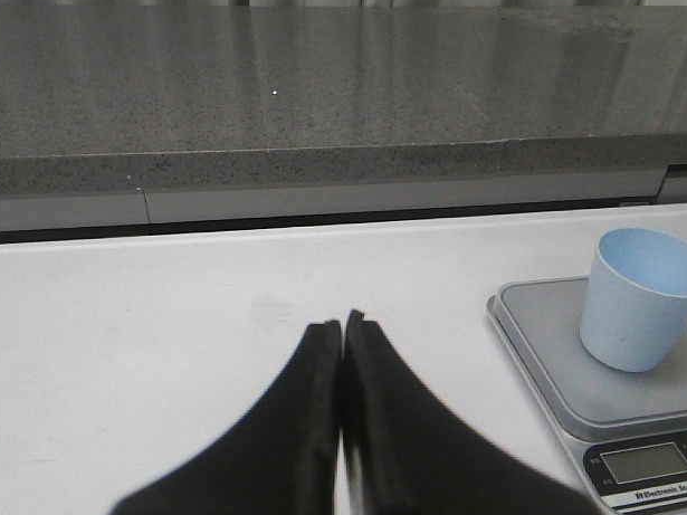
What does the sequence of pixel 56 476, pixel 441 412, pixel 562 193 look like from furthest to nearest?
pixel 562 193 > pixel 56 476 > pixel 441 412

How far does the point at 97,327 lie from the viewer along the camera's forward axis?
473 millimetres

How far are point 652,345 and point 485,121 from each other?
319mm

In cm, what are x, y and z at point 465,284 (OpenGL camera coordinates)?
(11.8, -2.6, -53.3)

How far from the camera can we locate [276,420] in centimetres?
8.0

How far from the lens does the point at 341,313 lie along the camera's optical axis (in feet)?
1.62

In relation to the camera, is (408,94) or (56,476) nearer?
(56,476)

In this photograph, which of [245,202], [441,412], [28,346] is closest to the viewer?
[441,412]

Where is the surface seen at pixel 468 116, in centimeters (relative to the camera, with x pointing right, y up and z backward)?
(14.1, 15.9, -61.4)

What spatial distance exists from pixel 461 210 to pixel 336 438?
0.57 m

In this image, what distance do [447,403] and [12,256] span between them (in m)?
0.44

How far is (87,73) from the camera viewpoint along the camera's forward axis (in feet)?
2.29

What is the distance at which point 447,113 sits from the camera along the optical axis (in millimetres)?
622

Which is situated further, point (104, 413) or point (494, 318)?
point (494, 318)

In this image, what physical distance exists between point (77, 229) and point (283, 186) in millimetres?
219

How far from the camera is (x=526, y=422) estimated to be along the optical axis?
40.5 cm

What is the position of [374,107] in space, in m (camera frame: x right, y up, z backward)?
(0.037, 0.175, -0.632)

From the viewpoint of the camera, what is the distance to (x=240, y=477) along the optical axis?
6.4 cm

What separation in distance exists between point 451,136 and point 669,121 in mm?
258

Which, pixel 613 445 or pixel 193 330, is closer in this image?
pixel 613 445

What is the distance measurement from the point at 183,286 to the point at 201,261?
0.127ft

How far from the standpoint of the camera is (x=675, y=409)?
375 millimetres

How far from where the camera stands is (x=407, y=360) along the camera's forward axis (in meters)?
0.45
